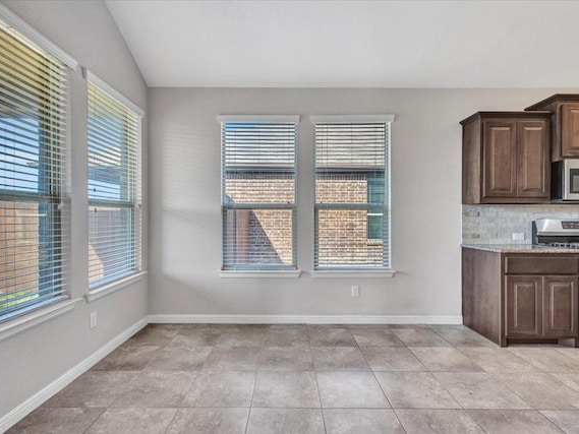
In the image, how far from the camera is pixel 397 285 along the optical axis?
3.78 metres

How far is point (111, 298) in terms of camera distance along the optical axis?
2.98 m

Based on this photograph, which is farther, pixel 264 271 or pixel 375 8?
pixel 264 271

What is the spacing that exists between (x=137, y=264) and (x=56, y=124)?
1.71m

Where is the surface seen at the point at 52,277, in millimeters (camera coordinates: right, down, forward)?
(-1696, 436, 2315)

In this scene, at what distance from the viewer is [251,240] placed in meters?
3.78

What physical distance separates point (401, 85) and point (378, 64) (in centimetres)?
44

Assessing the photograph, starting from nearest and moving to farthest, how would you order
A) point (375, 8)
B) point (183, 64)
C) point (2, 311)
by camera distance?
point (2, 311) → point (375, 8) → point (183, 64)

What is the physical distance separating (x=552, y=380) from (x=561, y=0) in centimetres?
315

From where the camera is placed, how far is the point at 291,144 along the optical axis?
3.77m

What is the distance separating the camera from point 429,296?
3.78 m

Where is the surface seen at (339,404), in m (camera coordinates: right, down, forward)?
(0.33, 1.24, 2.16)

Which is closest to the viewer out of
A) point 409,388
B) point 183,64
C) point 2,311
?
point 2,311

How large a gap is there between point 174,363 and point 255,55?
120 inches

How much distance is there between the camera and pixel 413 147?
3.76 metres

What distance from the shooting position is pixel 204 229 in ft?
12.3

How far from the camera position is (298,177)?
3.76 metres

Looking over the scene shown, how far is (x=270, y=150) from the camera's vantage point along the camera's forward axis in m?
3.77

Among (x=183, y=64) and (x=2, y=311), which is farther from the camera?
(x=183, y=64)

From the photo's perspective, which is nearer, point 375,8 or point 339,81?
point 375,8

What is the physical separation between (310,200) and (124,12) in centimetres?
254

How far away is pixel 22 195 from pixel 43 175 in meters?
0.23

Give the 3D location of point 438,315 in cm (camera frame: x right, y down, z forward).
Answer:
(171, 114, 378)
